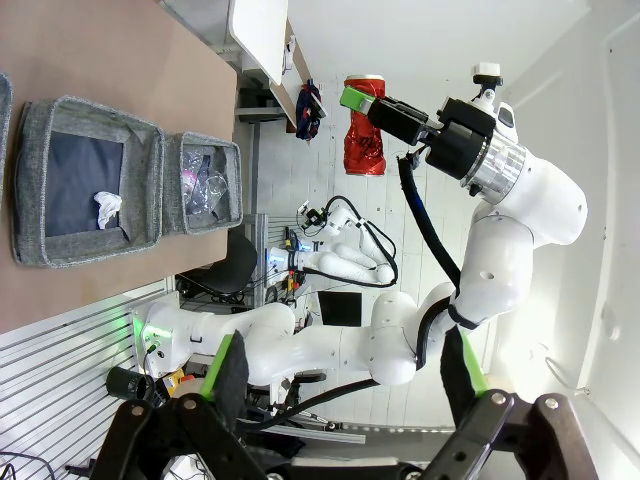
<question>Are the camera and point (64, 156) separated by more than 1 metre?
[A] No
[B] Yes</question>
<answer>[A] No</answer>
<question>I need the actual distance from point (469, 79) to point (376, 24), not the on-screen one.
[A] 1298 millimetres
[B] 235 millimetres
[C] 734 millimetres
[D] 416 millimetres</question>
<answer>[A] 1298 millimetres</answer>
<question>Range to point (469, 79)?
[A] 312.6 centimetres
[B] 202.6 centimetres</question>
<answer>[A] 312.6 centimetres</answer>
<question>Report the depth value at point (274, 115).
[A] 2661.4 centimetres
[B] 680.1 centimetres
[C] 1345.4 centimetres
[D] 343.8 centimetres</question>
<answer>[D] 343.8 centimetres</answer>
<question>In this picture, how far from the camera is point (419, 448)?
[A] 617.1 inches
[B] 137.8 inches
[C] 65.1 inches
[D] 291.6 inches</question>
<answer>[B] 137.8 inches</answer>
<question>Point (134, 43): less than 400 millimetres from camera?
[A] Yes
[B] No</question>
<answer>[B] No</answer>
